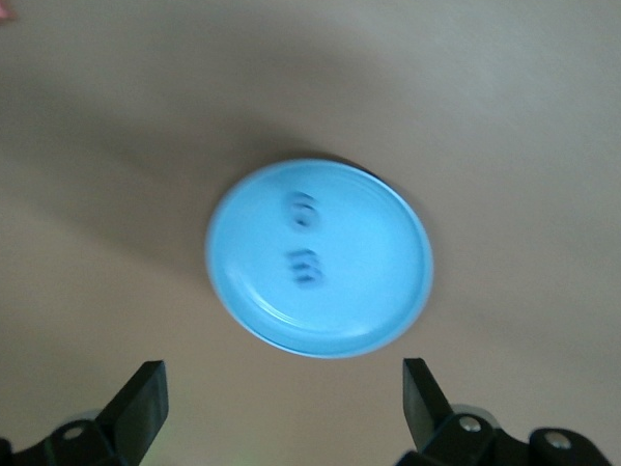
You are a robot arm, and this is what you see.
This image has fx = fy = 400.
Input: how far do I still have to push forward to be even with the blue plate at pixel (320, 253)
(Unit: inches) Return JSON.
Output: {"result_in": 8.1}
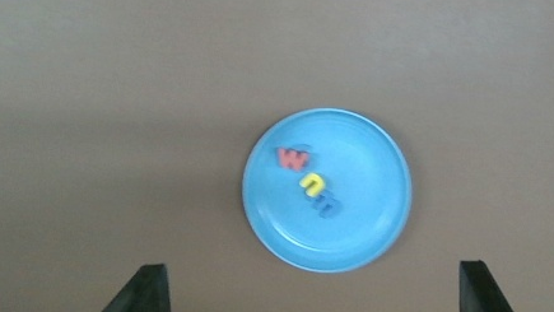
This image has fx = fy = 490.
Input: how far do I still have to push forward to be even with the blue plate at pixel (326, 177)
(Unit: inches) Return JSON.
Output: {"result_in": 16.9}
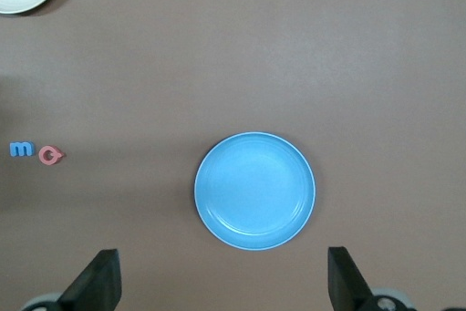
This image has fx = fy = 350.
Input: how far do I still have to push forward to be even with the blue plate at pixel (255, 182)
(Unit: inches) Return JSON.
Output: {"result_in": 16.5}
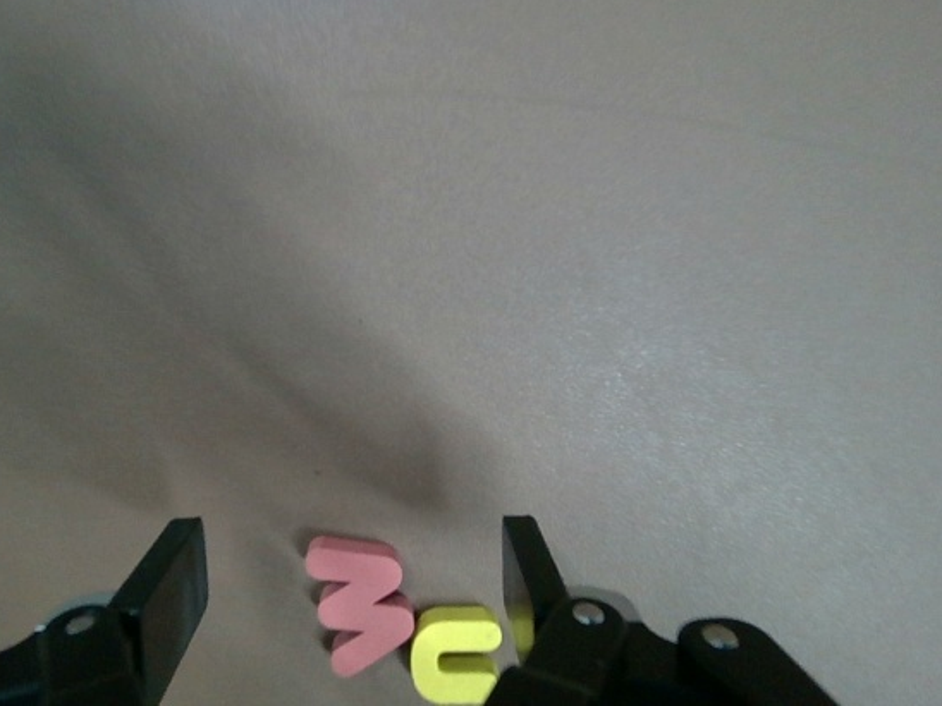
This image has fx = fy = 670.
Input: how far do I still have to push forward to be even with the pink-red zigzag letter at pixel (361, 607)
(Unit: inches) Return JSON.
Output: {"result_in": 0.3}
